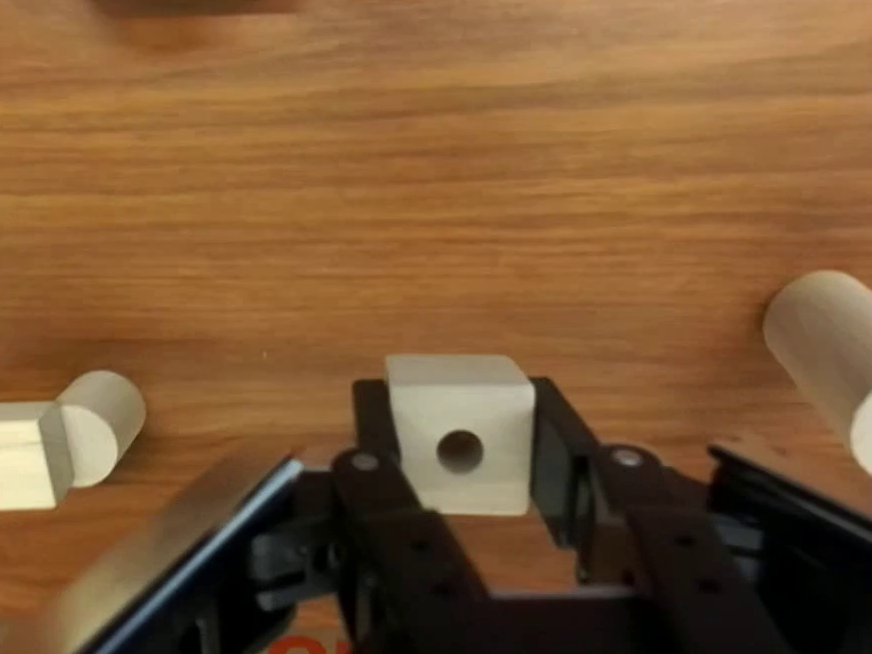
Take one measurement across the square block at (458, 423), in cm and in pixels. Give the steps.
Physical span ≈ 3.8 cm
Edges: (455, 515), (461, 355)
Span in the image = √((461 - 455)² + (515 - 355)²) = 160 px
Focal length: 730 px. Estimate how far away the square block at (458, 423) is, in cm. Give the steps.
Distance from the camera = focal length × physical span / span in the image = 730 × 3.8 / 160 = 17.3 cm
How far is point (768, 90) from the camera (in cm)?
20.7
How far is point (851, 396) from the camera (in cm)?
18.3
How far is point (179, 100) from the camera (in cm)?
21.9
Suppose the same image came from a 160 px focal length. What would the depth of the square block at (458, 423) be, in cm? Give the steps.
Distance from the camera = focal length × physical span / span in the image = 160 × 3.8 / 160 = 3.8 cm
